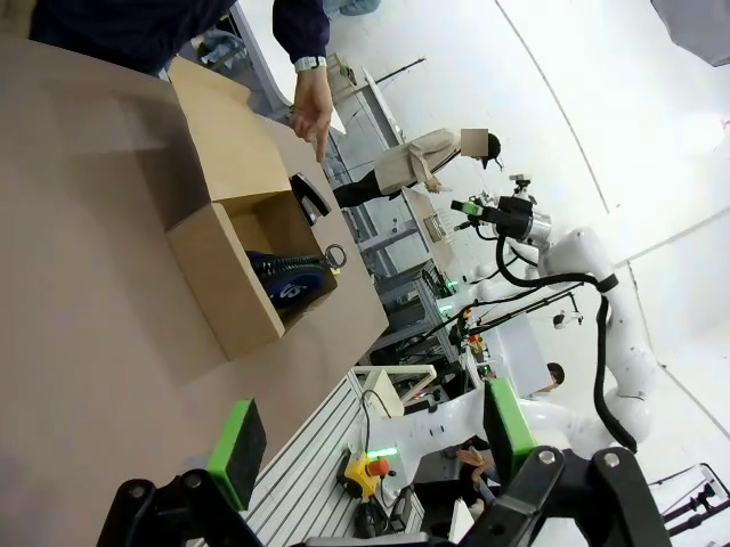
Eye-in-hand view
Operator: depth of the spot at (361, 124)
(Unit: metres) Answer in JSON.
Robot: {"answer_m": 4.100}
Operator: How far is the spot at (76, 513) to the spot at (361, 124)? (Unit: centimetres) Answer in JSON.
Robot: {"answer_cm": 426.7}
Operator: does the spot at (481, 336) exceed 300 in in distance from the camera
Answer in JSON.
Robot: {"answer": false}
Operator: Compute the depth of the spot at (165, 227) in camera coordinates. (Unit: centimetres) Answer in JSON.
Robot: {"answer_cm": 48.3}
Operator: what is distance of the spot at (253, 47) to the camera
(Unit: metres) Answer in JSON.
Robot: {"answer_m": 1.066}
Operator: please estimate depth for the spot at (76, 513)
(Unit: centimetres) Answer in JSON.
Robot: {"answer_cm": 23.6}
